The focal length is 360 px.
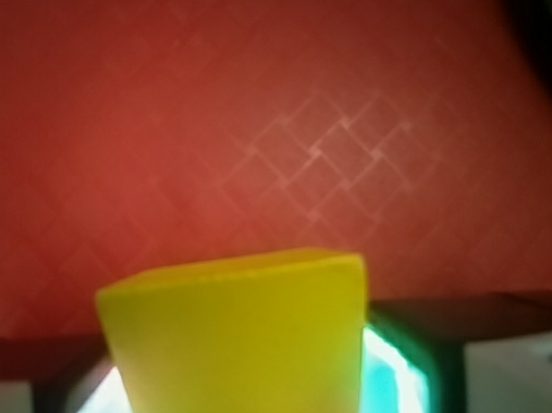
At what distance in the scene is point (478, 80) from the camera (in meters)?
0.08

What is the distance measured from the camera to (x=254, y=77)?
0.247 feet

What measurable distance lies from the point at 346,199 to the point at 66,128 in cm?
5.9

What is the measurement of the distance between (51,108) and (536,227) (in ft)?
0.35

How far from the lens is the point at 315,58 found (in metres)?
0.08

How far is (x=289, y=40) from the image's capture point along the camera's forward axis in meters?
0.08

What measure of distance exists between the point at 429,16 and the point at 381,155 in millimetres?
34

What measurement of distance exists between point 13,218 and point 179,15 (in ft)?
0.18

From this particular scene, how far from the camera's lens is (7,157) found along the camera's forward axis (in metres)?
0.07

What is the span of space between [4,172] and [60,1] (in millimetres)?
38

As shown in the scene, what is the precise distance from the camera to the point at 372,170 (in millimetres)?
76

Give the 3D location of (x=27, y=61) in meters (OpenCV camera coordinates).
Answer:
(-0.052, -0.031, 0.070)

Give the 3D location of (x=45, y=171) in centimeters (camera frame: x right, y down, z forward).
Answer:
(-4.7, -0.8, 6.9)

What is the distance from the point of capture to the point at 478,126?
0.08 metres

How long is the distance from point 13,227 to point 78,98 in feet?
0.10

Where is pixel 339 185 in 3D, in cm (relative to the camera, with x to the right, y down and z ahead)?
(1.3, -0.4, 7.5)

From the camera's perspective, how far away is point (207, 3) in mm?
75

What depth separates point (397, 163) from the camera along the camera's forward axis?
77 mm
